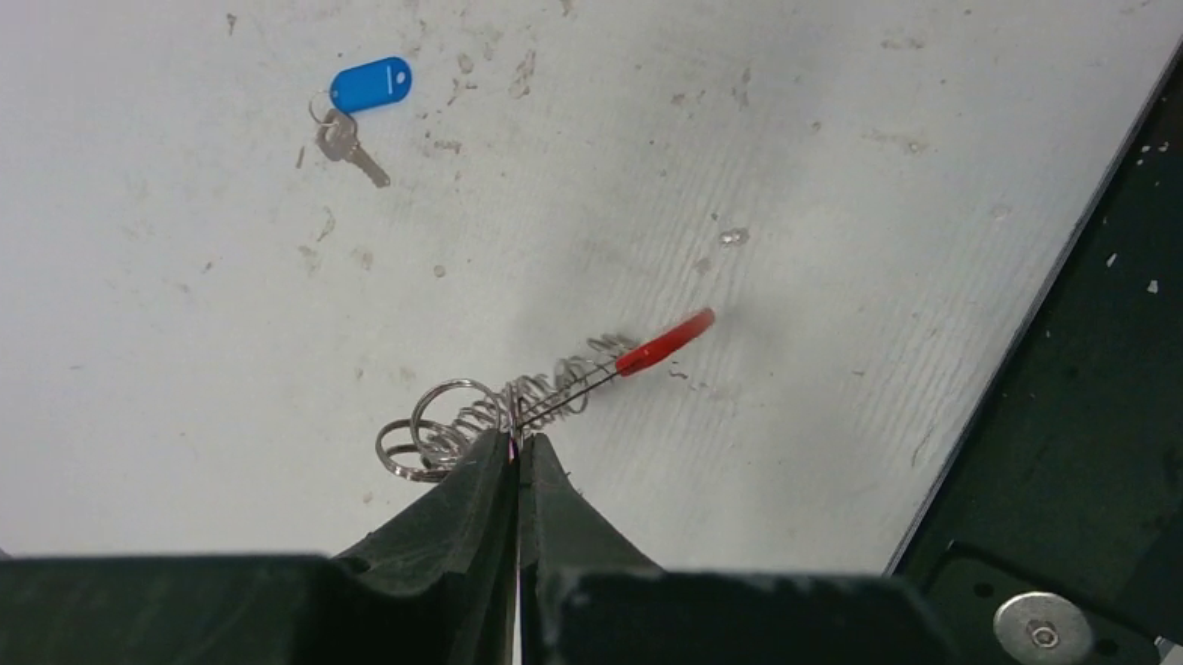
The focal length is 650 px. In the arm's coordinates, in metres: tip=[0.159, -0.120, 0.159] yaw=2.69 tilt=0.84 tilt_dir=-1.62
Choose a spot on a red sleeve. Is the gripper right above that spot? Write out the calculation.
Red sleeve: pixel (666, 340)
Going straight down, the gripper lands at: (672, 369)
Gap right in the picture: about -0.003 m
Gap up in the picture: about 0.013 m
Picture right, in the arm's axes = (cos(yaw), sin(yaw)) = (cos(2.69), sin(2.69)) = (-0.900, 0.436)
Picture up, in the arm's axes = (-sin(yaw), cos(yaw)) = (-0.436, -0.900)
Move = gap right * picture right + gap up * picture up = -0.003 * (-0.900, 0.436) + 0.013 * (-0.436, -0.900) = (-0.003, -0.013) m
Goal = tip + move = (0.159, -0.120) + (-0.003, -0.013) = (0.156, -0.133) m
Length of the move = sqrt((-0.003)^2 + (-0.013)^2) = 0.013 m
Lined up (within 0.02 m)? 0.013 < 0.02, so yes
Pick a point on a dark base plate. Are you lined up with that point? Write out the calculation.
Dark base plate: pixel (1096, 454)
Going straight down, the gripper lands at: (672, 369)
Gap right in the picture: about 0.153 m
Gap up in the picture: about -0.022 m
Picture right, in the arm's axes = (cos(yaw), sin(yaw)) = (cos(2.69), sin(2.69)) = (-0.900, 0.436)
Picture up, in the arm's axes = (-sin(yaw), cos(yaw)) = (-0.436, -0.900)
Move = gap right * picture right + gap up * picture up = 0.153 * (-0.900, 0.436) + (-0.022) * (-0.436, -0.900) = (-0.128, 0.087) m
Goal = tip + move = (0.159, -0.120) + (-0.128, 0.087) = (0.031, -0.033) m
Length of the move = sqrt((-0.128)^2 + 0.087^2) = 0.155 m
Lined up (within 0.02 m)? 0.155 >= 0.02, so no
